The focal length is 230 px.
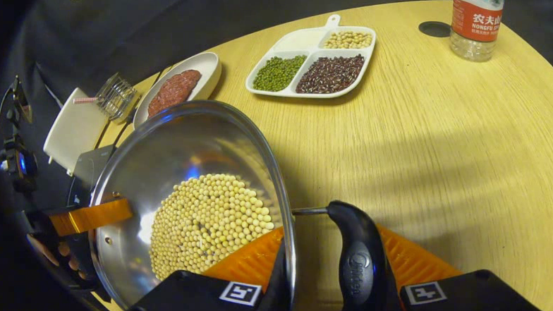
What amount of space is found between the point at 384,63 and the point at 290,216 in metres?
0.234

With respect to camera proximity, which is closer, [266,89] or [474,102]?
[474,102]

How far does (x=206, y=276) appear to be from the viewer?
81mm

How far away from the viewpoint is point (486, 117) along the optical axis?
0.138m

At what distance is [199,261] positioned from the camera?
188mm

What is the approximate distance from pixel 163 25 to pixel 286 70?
44.9 cm

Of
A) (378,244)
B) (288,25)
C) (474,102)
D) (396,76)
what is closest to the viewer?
(378,244)

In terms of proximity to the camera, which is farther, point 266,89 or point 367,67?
point 266,89

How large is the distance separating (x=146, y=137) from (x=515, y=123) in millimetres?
391

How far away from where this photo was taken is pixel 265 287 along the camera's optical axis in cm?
8.0

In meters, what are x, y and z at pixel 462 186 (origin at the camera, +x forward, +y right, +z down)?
(0.127, 0.137, 0.032)

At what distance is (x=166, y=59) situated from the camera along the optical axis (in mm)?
553

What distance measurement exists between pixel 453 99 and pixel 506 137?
71 millimetres

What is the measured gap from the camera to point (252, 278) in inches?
3.43

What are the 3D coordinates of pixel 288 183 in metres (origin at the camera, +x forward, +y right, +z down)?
(0.203, 0.010, 0.028)

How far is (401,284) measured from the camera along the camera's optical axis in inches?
2.66

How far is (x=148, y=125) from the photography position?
23.1 centimetres

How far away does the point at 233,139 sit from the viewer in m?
0.193

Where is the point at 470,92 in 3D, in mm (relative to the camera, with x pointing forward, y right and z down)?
(158, 193, -71)

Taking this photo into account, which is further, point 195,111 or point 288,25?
point 288,25

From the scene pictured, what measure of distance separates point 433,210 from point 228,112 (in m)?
0.176

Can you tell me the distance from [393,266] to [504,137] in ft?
0.546

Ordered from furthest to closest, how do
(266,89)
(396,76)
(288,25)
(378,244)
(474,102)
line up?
1. (288,25)
2. (266,89)
3. (396,76)
4. (474,102)
5. (378,244)
